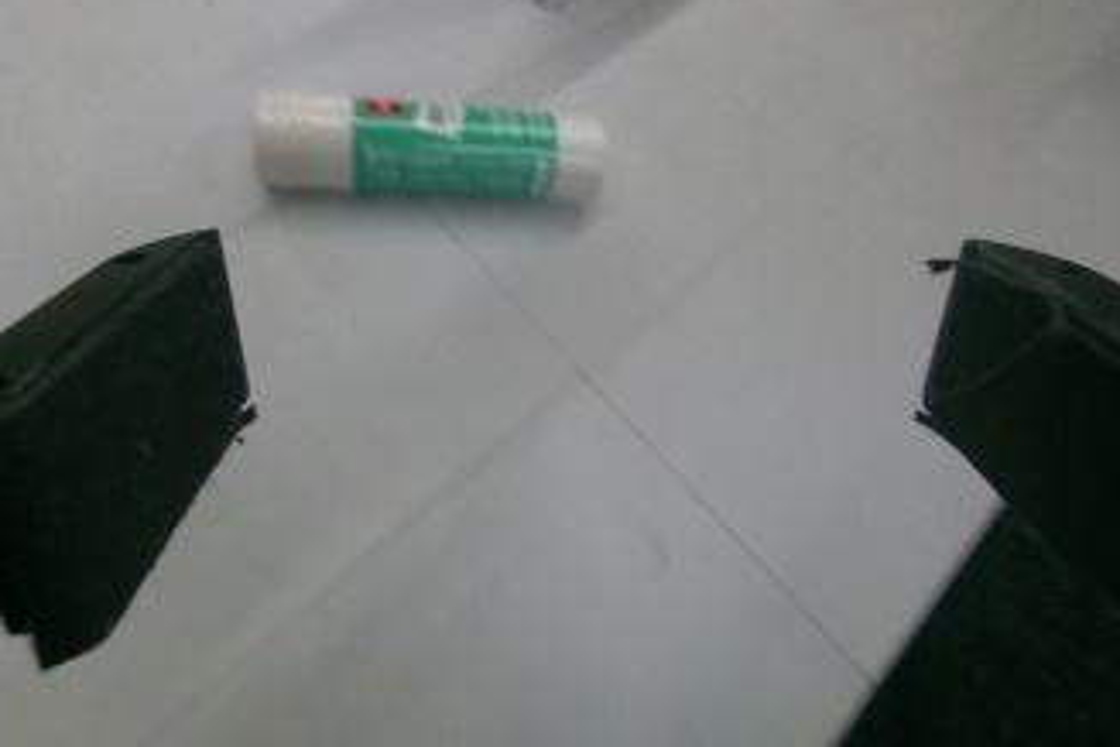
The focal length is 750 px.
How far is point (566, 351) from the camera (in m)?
0.209
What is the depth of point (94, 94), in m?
0.214
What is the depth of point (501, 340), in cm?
20.6
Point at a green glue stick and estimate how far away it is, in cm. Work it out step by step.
Position in the image: (340, 142)
Edges: (257, 140), (603, 153)
Apparent span = sqrt((603 - 257)^2 + (153 - 140)^2) = 346 px
True span ≈ 9.5 cm
Depth = focal length * true span / apparent span = 750 * 9.5 / 346 = 20.6 cm
